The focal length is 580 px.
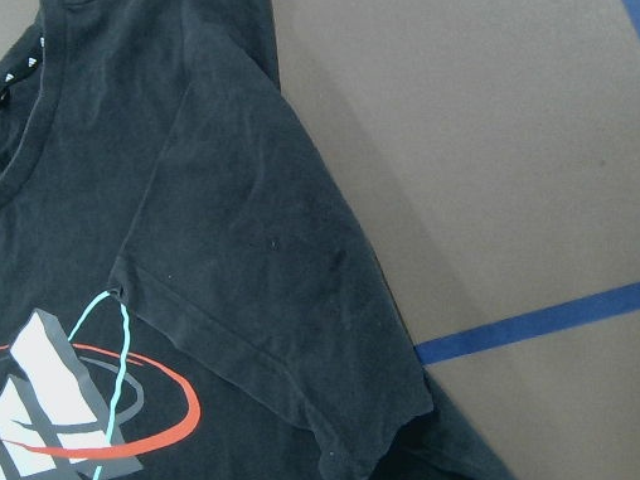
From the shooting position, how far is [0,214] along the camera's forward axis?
0.391m

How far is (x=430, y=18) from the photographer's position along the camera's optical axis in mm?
266

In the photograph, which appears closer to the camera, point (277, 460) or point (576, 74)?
point (576, 74)

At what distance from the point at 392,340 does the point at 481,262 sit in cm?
5.1

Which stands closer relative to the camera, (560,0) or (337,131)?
(560,0)

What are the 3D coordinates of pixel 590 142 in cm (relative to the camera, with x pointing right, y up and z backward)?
(10.8, 3.9, -23.4)

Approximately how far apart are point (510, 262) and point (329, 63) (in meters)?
0.130

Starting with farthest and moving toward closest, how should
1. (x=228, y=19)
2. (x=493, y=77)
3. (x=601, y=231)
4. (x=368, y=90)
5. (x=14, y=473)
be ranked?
1. (x=14, y=473)
2. (x=228, y=19)
3. (x=368, y=90)
4. (x=493, y=77)
5. (x=601, y=231)

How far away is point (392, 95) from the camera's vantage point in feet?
0.895

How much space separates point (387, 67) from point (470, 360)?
139mm

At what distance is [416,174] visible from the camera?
266mm

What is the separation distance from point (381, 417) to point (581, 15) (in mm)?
184

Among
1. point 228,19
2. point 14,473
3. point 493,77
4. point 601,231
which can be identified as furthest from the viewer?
point 14,473

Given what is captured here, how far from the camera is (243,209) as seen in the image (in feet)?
0.979

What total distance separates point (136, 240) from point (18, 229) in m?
0.109

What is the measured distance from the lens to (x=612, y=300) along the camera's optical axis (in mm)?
229

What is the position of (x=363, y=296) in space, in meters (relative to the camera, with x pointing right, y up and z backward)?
(0.019, -0.024, -0.254)

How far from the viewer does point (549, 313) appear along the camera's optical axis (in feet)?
0.784

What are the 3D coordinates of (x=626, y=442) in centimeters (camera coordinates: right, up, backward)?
(11.5, -7.6, -22.6)

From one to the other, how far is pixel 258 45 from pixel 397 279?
140 millimetres

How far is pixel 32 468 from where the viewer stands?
1.227ft

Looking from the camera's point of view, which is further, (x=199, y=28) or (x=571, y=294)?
(x=199, y=28)

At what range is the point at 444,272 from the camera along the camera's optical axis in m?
0.259
